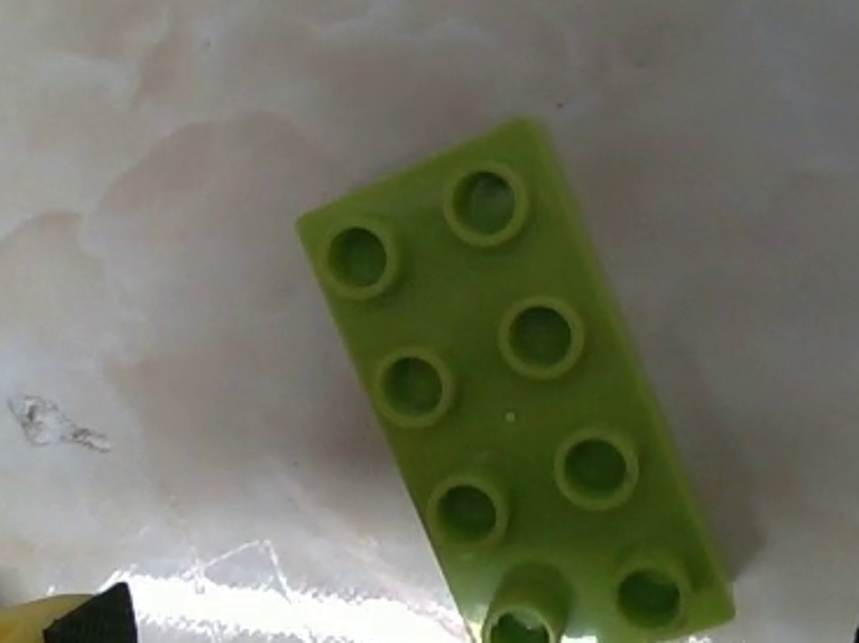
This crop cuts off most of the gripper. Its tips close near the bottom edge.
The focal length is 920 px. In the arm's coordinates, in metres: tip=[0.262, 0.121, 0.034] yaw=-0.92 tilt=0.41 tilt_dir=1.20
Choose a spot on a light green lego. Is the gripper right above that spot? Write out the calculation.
Light green lego: pixel (520, 401)
Spot straight below the gripper: (516, 584)
Offset right in the picture ≈ 0.000 m
Offset up in the picture ≈ 0.021 m
Picture right, in the arm's axes = (cos(yaw), sin(yaw)) = (cos(-0.92), sin(-0.92)) = (0.606, -0.796)
Picture up, in the arm's axes = (-sin(yaw), cos(yaw)) = (0.796, 0.606)
Move = offset right * picture right + offset up * picture up = 0.000 * (0.606, -0.796) + 0.021 * (0.796, 0.606) = (0.017, 0.013) m
Goal = tip + move = (0.262, 0.121) + (0.017, 0.013) = (0.279, 0.134) m
Distance to move = sqrt(0.017^2 + 0.013^2) = 0.021 m
Lined up (within 0.02 m)? 0.021 >= 0.02, so no
